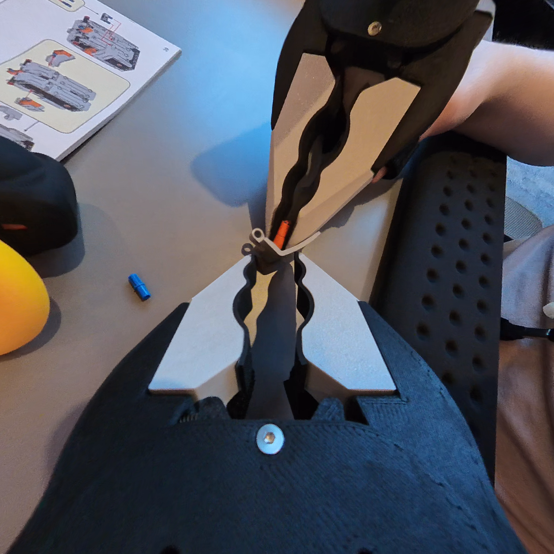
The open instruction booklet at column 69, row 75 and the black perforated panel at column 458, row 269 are 30.8 centimeters apart.
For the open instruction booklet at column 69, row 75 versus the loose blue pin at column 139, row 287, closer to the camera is the loose blue pin.
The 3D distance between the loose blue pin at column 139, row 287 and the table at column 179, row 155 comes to 9.8 centimeters.
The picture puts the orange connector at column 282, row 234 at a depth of 14.3 centimeters.
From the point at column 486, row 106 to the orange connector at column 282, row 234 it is 20.9 centimeters.
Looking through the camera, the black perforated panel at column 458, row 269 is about 17.6 centimeters away.
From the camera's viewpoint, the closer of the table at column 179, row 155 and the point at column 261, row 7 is the table at column 179, row 155.
